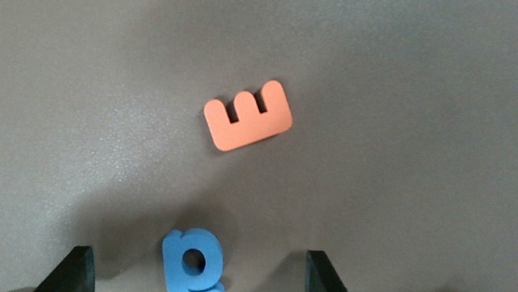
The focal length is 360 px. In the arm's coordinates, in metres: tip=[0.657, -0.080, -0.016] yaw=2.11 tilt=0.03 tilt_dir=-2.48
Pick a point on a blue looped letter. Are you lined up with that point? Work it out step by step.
Blue looped letter: at (196, 290)
Where the gripper would land: (200, 267)
Gap right in the image ≈ -0.001 m
Gap up in the image ≈ -0.003 m
Image right, in the arm's axes = (cos(yaw), sin(yaw)) = (cos(2.11), sin(2.11)) = (-0.513, 0.858)
Image up, in the arm's axes = (-sin(yaw), cos(yaw)) = (-0.858, -0.513)
Move = gap right × image right + gap up × image up = -0.001 × (-0.513, 0.858) + (-0.003) × (-0.858, -0.513) = (0.003, 0.001) m
Target = tip + move = (0.657, -0.080) + (0.003, 0.001) = (0.660, -0.079) m
Length of the move = √(0.003² + 0.001²) = 0.003 m
Lined up (within 0.02 m)? 0.003 < 0.02, so yes
